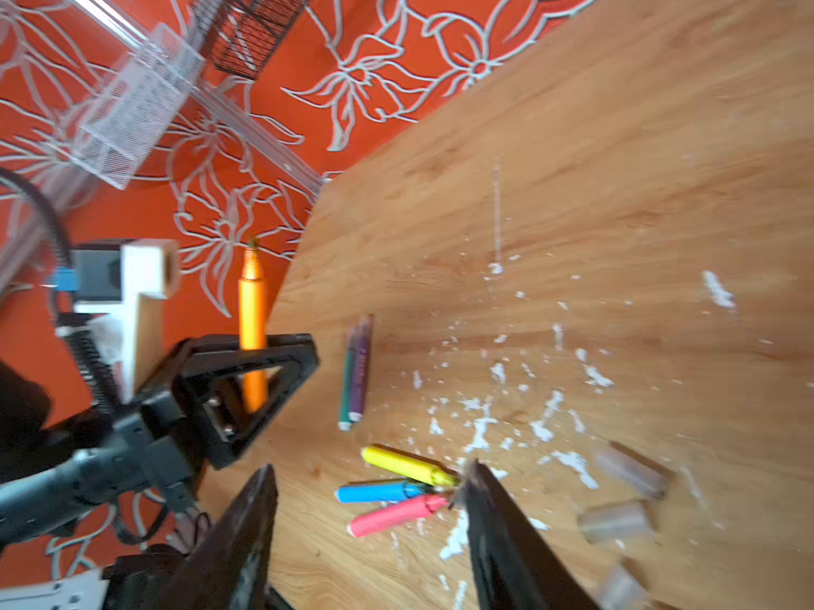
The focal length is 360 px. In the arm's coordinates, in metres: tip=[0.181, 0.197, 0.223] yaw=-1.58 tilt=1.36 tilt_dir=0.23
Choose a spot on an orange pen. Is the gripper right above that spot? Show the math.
Orange pen: at (252, 279)
Spot straight below the gripper: (657, 573)
Gap right in the image: about -0.092 m
Gap up in the image: about 0.128 m
Image right, in the arm's axes = (cos(yaw), sin(yaw)) = (cos(-1.58), sin(-1.58)) = (-0.009, -1.000)
Image up, in the arm's axes = (-sin(yaw), cos(yaw)) = (1.000, -0.009)
Move = gap right * image right + gap up * image up = -0.092 * (-0.009, -1.000) + 0.128 * (1.000, -0.009) = (0.129, 0.091) m
New position = tip + move = (0.181, 0.197) + (0.129, 0.091) = (0.310, 0.288) m
Distance to move = sqrt(0.129^2 + 0.091^2) = 0.158 m
Lined up (within 0.02 m)? 0.158 >= 0.02, so no
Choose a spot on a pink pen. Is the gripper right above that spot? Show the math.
Pink pen: at (417, 507)
Spot straight below the gripper: (657, 573)
Gap right in the image: about -0.155 m
Gap up in the image: about 0.057 m
Image right, in the arm's axes = (cos(yaw), sin(yaw)) = (cos(-1.58), sin(-1.58)) = (-0.009, -1.000)
Image up, in the arm's axes = (-sin(yaw), cos(yaw)) = (1.000, -0.009)
Move = gap right * image right + gap up * image up = -0.155 * (-0.009, -1.000) + 0.057 * (1.000, -0.009) = (0.058, 0.154) m
New position = tip + move = (0.181, 0.197) + (0.058, 0.154) = (0.239, 0.351) m
Distance to move = sqrt(0.058^2 + 0.154^2) = 0.165 m
Lined up (within 0.02 m)? 0.165 >= 0.02, so no
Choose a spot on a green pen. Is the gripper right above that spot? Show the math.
Green pen: at (349, 355)
Spot straight below the gripper: (657, 573)
Gap right in the image: about -0.247 m
Gap up in the image: about 0.243 m
Image right, in the arm's axes = (cos(yaw), sin(yaw)) = (cos(-1.58), sin(-1.58)) = (-0.009, -1.000)
Image up, in the arm's axes = (-sin(yaw), cos(yaw)) = (1.000, -0.009)
Move = gap right * image right + gap up * image up = -0.247 * (-0.009, -1.000) + 0.243 * (1.000, -0.009) = (0.245, 0.245) m
New position = tip + move = (0.181, 0.197) + (0.245, 0.245) = (0.426, 0.442) m
Distance to move = sqrt(0.245^2 + 0.245^2) = 0.346 m
Lined up (within 0.02 m)? 0.346 >= 0.02, so no
